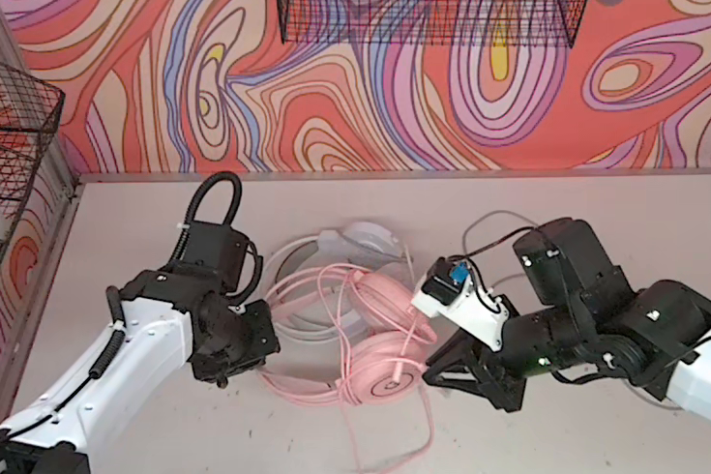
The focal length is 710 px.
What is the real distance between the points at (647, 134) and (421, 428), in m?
0.675
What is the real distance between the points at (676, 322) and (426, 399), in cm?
47.5
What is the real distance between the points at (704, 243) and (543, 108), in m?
0.344
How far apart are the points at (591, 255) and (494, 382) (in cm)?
14.4
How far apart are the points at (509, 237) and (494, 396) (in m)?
0.190
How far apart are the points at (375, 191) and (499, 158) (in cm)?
23.0
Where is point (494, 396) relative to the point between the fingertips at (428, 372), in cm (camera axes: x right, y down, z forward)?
5.7, 0.9, -6.9
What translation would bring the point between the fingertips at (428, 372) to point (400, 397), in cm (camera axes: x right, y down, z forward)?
-2.5, 4.6, 9.6
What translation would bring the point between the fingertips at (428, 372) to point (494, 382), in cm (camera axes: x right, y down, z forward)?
5.3, -0.9, -9.7
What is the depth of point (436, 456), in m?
0.912
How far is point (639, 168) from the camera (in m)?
1.298
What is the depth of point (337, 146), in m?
1.248
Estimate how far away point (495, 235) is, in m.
1.159
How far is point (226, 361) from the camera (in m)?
0.757
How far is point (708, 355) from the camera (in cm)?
51.4
